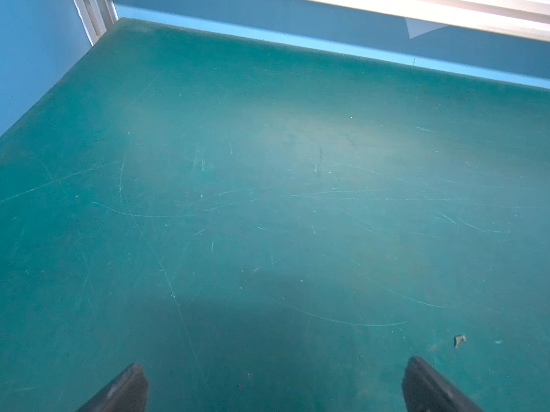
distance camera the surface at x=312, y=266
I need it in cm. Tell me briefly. The depth of the surface at x=312, y=266 is 17.8 cm.
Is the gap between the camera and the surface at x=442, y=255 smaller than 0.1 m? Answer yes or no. No
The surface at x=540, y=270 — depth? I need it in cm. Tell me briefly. The range from the camera to the surface at x=540, y=270 is 19.5 cm.
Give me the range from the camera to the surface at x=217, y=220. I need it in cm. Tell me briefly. Relative to the camera, the surface at x=217, y=220 sits at a depth of 19.1 cm.
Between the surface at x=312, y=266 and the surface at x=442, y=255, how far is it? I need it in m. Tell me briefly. Measured in 3D, the distance from the surface at x=442, y=255 to the surface at x=312, y=266 is 0.102 m.
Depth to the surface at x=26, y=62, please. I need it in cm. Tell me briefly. Along the camera's viewing axis, the surface at x=26, y=62 is 26.8 cm out.
